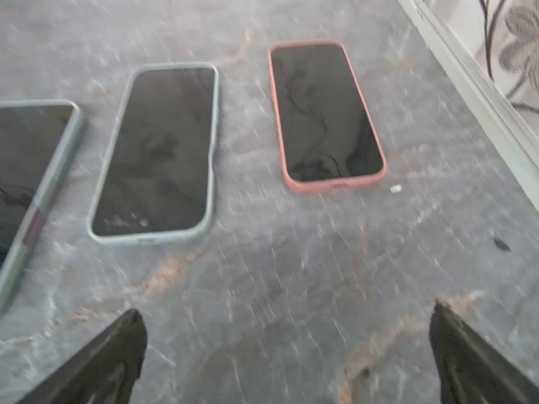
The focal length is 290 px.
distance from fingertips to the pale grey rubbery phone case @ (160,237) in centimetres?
Around 10.9 centimetres
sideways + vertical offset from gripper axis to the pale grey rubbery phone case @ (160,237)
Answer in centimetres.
Left 7.4 centimetres; down 2.9 centimetres
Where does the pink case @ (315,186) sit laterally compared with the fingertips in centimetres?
Right 2.3 centimetres
